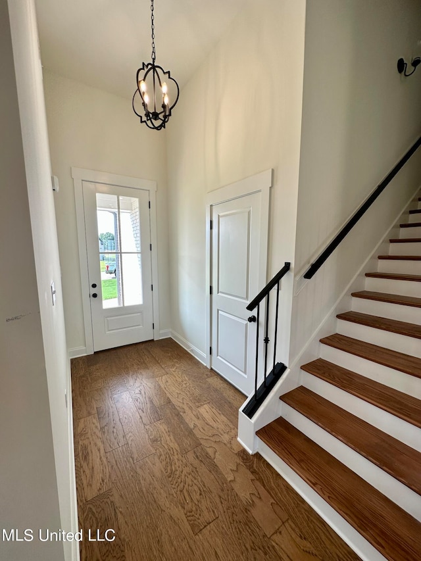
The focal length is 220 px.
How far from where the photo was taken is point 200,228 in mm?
2660

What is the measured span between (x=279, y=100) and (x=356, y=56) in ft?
2.58

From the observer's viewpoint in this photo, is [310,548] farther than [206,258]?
No

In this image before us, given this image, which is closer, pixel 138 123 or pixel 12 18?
pixel 12 18

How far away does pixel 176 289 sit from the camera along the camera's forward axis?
3387 mm

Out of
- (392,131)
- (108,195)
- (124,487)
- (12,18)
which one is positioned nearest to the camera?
(12,18)

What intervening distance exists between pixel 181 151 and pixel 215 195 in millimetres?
1107

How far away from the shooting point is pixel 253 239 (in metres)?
1.94

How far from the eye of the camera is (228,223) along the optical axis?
7.27 feet

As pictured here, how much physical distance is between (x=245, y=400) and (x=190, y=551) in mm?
1160

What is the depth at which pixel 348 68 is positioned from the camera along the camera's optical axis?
1.68 metres

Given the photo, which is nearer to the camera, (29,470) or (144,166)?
(29,470)

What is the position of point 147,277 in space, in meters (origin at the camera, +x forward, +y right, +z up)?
(3.35, -0.97, 0.04)

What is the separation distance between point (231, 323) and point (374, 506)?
1.51 m

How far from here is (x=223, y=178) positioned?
87.5 inches

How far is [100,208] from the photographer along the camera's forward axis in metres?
2.91

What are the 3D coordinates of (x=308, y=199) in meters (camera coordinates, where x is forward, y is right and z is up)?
(1.59, 0.72, 0.59)

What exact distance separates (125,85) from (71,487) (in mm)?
3874

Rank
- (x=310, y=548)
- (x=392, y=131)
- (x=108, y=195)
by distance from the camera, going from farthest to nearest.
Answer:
1. (x=108, y=195)
2. (x=392, y=131)
3. (x=310, y=548)

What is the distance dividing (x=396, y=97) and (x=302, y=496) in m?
3.34

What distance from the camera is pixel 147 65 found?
152cm

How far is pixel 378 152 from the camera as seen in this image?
2.02 metres

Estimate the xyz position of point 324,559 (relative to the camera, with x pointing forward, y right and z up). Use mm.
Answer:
(1039, 544, -1329)
